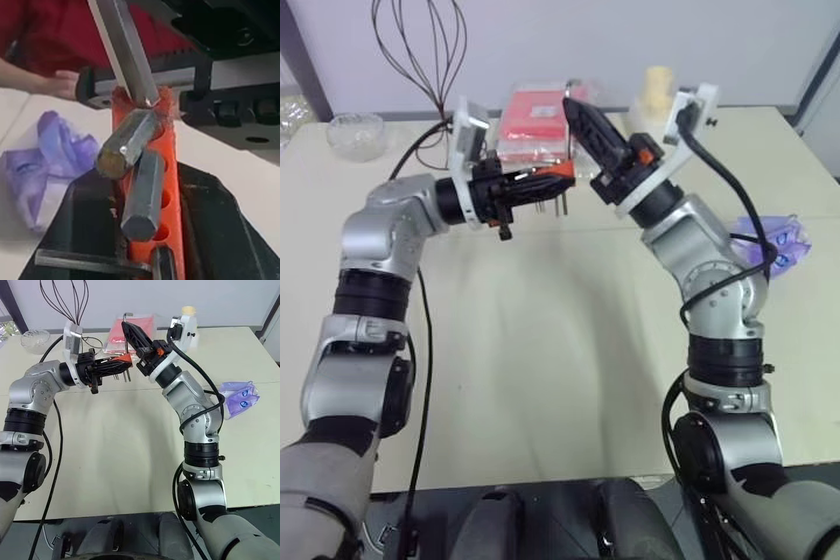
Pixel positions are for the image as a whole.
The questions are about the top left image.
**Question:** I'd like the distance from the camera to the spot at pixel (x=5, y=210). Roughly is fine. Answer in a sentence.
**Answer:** In this image, the depth of the spot at pixel (x=5, y=210) is roughly 17 inches.

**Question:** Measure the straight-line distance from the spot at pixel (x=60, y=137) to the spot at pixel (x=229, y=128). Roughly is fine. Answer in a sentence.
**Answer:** Between the spot at pixel (x=60, y=137) and the spot at pixel (x=229, y=128), the distance is 12 inches.

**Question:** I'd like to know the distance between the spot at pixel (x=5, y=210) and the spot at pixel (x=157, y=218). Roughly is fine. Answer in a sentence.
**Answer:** The 3D distance between the spot at pixel (x=5, y=210) and the spot at pixel (x=157, y=218) comes to 15 inches.

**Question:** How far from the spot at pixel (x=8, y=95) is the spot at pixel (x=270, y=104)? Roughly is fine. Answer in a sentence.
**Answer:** Between the spot at pixel (x=270, y=104) and the spot at pixel (x=8, y=95), the distance is 23 inches.

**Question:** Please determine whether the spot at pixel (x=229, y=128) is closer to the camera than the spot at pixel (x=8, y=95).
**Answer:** Yes.

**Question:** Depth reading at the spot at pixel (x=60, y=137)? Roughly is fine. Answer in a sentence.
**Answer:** The spot at pixel (x=60, y=137) is at a depth of 17 inches.

